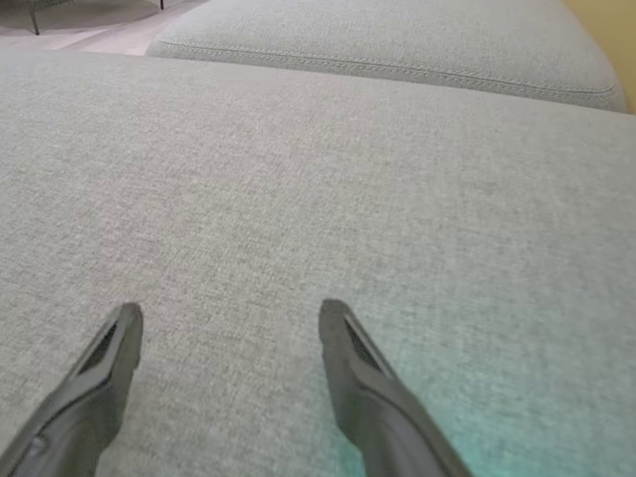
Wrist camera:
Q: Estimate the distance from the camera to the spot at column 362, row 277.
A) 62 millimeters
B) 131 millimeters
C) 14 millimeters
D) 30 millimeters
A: B
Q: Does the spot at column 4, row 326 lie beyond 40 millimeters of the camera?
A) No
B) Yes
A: B
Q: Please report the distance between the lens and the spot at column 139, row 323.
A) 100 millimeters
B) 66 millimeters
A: A
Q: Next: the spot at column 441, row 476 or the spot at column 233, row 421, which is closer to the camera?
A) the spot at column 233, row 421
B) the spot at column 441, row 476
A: B
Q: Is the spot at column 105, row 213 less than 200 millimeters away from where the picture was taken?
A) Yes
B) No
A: A
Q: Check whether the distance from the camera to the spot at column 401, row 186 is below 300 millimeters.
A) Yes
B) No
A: A
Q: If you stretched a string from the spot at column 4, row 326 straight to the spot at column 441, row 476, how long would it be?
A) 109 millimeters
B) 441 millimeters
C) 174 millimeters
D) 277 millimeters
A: A
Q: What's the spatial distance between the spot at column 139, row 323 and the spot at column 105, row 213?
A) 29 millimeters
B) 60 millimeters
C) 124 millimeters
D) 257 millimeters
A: B
